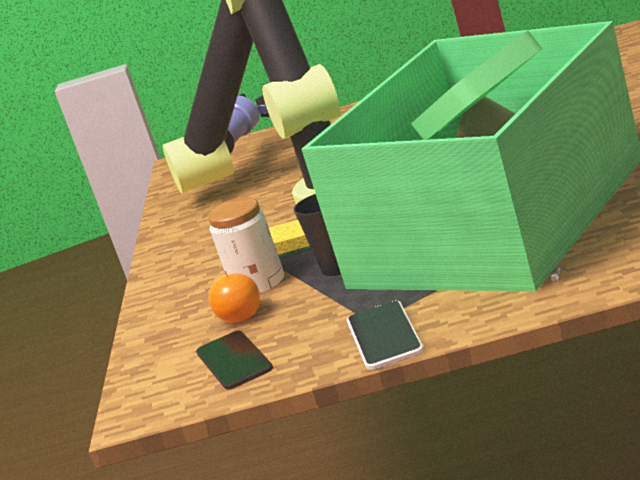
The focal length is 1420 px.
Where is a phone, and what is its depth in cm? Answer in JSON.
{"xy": [384, 335], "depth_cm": 183.4}
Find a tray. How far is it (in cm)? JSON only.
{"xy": [476, 85], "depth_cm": 192.7}
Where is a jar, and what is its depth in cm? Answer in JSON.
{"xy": [246, 242], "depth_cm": 204.5}
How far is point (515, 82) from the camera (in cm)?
217.1
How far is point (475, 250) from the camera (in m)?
1.86
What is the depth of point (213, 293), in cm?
199.5
